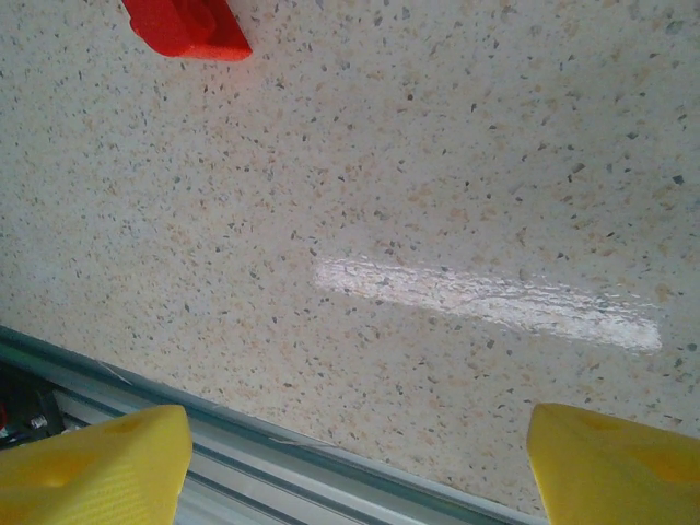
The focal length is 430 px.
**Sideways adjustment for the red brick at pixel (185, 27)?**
58 mm left.

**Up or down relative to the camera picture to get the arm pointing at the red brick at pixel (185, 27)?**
Head up to aim at the red brick at pixel (185, 27).

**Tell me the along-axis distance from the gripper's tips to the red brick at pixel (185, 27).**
Looks like 97 mm.

